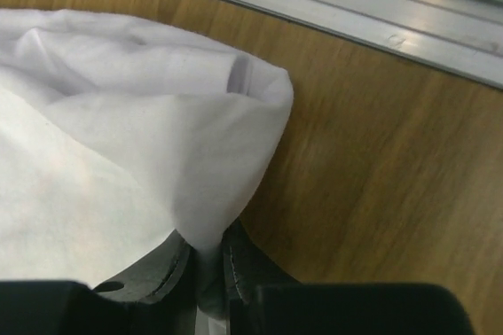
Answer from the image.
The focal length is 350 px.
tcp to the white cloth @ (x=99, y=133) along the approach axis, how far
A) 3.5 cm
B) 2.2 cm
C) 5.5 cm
A
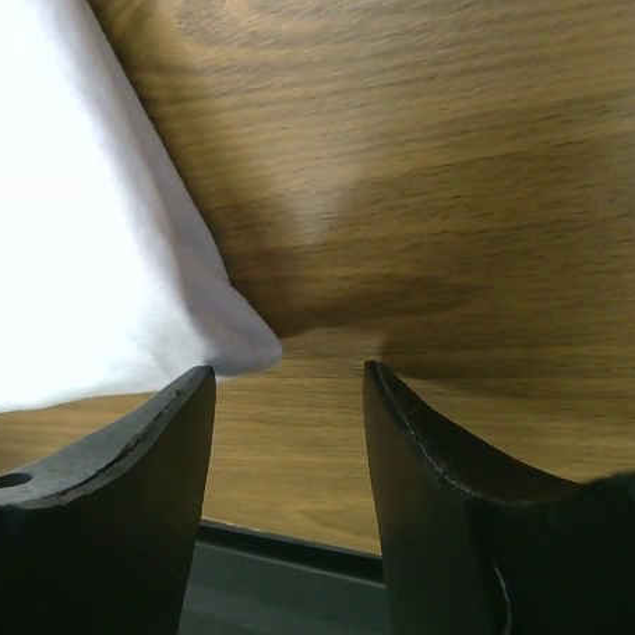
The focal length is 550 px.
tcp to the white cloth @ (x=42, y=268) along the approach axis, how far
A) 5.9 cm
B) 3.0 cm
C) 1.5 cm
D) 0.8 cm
B
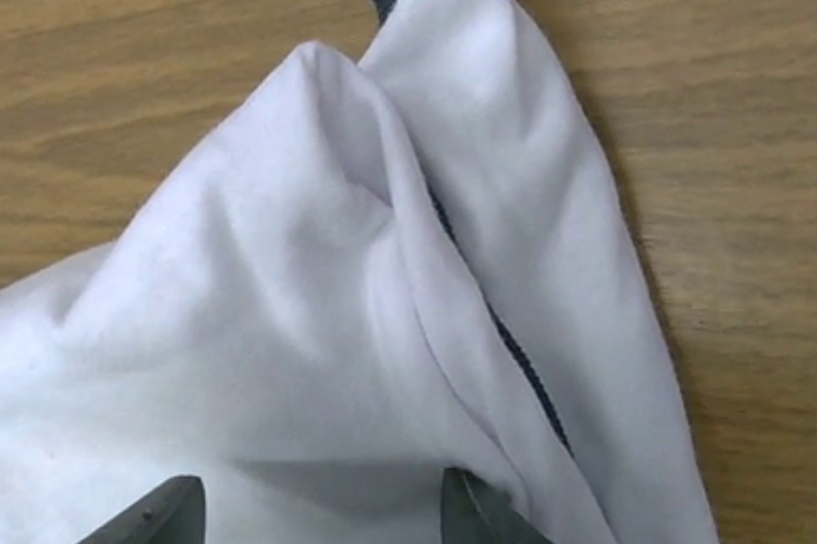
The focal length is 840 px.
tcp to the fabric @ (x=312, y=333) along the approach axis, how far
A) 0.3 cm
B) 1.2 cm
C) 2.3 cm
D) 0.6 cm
C
